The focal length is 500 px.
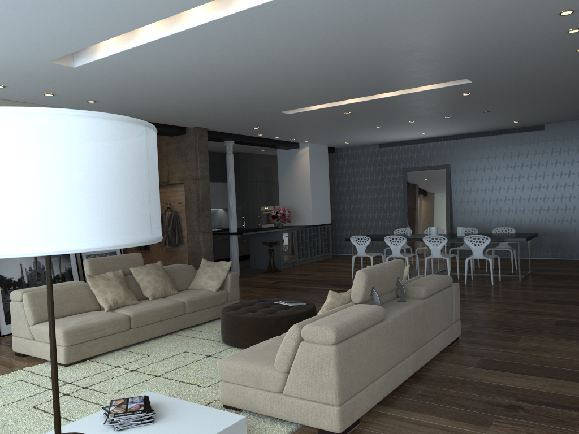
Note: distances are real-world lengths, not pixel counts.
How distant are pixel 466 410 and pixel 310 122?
268 inches

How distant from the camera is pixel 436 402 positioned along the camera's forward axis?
359 cm

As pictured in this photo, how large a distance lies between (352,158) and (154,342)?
9.43m

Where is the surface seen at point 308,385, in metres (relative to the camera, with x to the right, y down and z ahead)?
(0.12, 1.06, 3.16)

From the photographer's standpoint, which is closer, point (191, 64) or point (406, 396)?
point (406, 396)

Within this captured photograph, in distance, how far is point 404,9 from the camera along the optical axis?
4.06 m

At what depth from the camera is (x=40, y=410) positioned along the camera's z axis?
3.72 meters

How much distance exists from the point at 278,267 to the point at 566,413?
8.46 m

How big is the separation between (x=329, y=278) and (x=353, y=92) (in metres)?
4.06

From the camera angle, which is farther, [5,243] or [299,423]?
[299,423]

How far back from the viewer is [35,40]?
14.4ft

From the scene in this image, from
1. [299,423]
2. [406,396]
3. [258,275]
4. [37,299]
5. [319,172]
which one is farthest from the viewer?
[319,172]

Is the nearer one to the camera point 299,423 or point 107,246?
point 107,246

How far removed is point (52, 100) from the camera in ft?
21.8

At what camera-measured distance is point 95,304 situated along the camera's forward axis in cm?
560

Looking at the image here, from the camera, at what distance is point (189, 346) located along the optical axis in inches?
209

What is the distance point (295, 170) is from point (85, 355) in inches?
335

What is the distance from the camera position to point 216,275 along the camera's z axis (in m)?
6.64

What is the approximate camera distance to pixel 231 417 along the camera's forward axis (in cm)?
305

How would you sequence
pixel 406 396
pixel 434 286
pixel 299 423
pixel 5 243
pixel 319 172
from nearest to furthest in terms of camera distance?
pixel 5 243 → pixel 299 423 → pixel 406 396 → pixel 434 286 → pixel 319 172

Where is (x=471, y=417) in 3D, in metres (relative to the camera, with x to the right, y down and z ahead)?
(1.20, 1.33, 3.31)

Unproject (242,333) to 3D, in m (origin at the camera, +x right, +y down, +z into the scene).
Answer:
(-0.47, 1.17, 5.05)

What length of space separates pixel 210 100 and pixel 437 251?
180 inches
